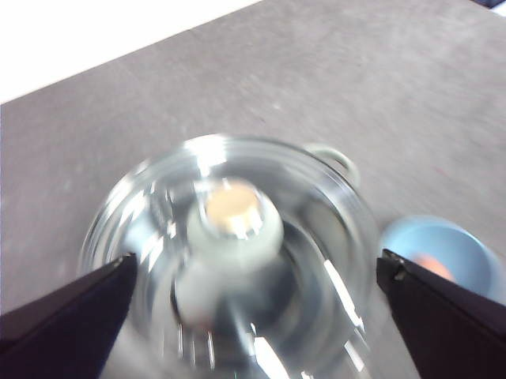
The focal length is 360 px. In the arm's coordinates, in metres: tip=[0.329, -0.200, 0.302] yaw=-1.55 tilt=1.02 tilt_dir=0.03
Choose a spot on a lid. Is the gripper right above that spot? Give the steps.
Lid: at (251, 238)
Where the gripper would land: (260, 369)
Offset right in the picture: about -0.006 m
Offset up in the picture: about 0.073 m
Picture right, in the arm's axes = (cos(yaw), sin(yaw)) = (cos(-1.55), sin(-1.55)) = (0.021, -1.000)
Picture up, in the arm's axes = (-sin(yaw), cos(yaw)) = (1.000, 0.021)
Move = offset right * picture right + offset up * picture up = -0.006 * (0.021, -1.000) + 0.073 * (1.000, 0.021) = (0.073, 0.008) m
New position = tip + move = (0.329, -0.200) + (0.073, 0.008) = (0.402, -0.192) m
Distance to move = sqrt(0.073^2 + 0.008^2) = 0.073 m
Lined up (within 0.02 m)? 0.073 >= 0.02, so no
